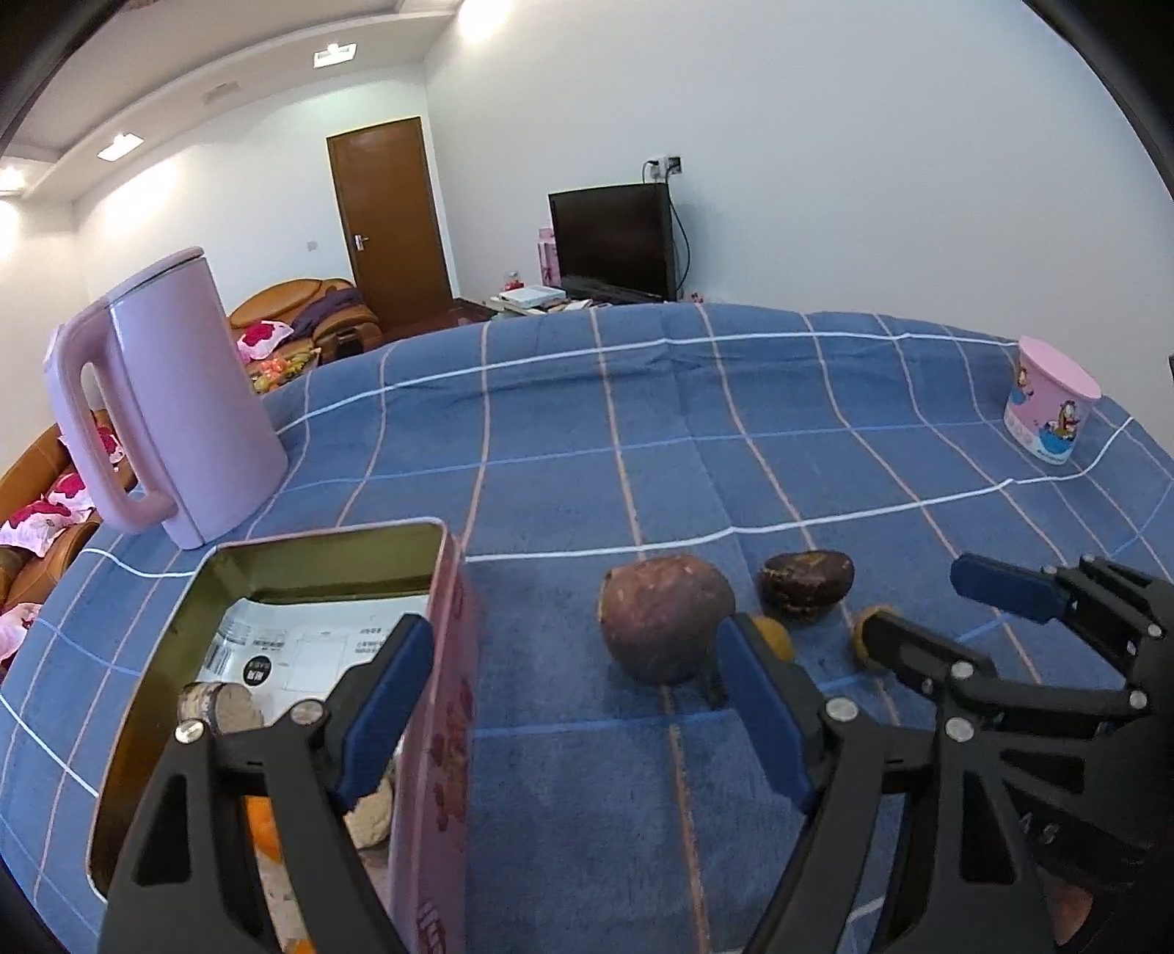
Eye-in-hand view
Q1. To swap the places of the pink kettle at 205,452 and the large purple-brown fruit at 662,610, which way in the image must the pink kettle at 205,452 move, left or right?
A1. Right.

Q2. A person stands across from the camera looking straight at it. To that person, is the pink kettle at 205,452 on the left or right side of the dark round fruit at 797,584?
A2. Right.

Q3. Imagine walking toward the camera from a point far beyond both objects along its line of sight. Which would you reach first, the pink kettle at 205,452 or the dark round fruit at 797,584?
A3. The pink kettle.

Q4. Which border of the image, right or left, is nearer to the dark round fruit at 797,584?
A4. Right.

